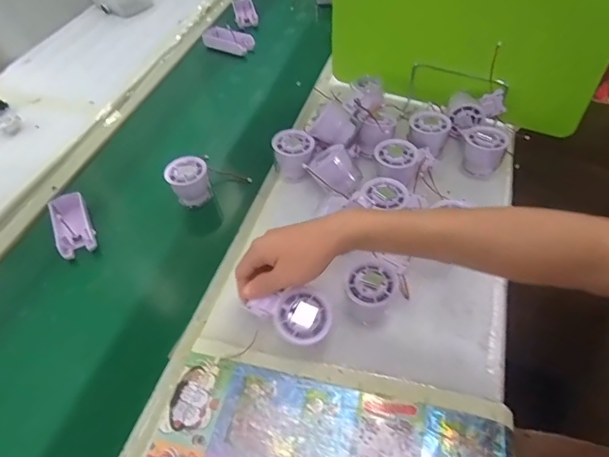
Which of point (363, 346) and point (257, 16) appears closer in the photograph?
point (363, 346)

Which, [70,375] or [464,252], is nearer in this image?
[464,252]

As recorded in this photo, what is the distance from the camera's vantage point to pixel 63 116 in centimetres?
82.4

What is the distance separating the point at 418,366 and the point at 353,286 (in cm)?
10.8

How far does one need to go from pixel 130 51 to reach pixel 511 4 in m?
0.889

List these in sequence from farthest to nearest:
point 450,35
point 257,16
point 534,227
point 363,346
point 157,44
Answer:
point 157,44
point 257,16
point 450,35
point 363,346
point 534,227

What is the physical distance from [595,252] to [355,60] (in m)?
0.531

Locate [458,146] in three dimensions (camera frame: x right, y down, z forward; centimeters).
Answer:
(23.2, -12.3, 68.8)

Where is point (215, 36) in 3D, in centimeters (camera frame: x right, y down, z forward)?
(-18.5, -40.1, 95.5)

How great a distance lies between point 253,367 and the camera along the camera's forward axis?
0.484 m

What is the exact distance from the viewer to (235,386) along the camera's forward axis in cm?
47.3

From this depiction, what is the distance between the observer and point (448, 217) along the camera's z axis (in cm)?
39.4

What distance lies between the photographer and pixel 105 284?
595mm

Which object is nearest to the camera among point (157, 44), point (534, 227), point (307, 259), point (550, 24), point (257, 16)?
point (534, 227)

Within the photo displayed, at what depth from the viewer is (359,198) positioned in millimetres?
537

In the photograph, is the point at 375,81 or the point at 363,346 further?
the point at 375,81

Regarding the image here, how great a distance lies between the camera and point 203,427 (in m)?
0.448

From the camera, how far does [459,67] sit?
71.5 cm

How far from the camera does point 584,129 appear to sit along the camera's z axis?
3.124 ft

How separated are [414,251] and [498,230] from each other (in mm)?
75

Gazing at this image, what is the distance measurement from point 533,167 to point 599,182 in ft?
0.437

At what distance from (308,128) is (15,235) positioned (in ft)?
1.451

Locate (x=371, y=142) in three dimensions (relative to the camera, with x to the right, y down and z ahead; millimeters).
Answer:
(97, -123, 659)
